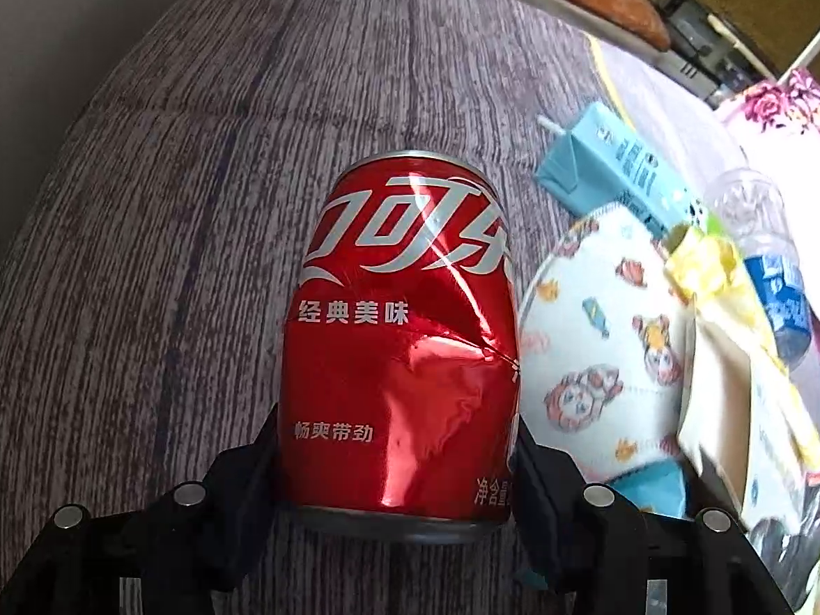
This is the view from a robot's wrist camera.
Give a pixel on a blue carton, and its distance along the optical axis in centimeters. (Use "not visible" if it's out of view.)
column 620, row 168, 17.1cm

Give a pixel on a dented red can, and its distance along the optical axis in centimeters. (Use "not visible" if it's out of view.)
column 400, row 343, 8.7cm

